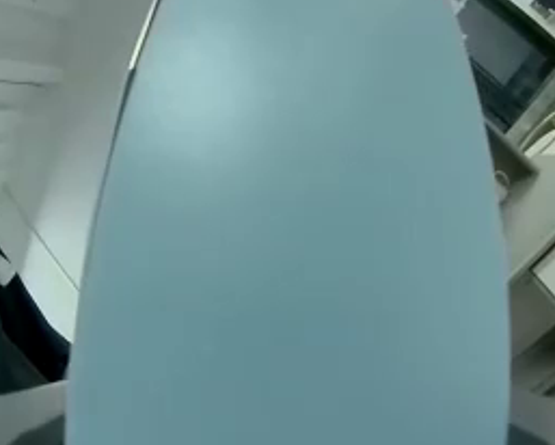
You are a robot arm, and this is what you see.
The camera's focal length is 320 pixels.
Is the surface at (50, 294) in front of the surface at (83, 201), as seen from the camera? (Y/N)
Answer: N
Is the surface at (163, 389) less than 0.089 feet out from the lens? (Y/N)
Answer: N
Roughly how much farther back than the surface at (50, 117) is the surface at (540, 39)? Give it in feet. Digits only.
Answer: 3.3
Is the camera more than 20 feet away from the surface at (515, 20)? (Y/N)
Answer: N
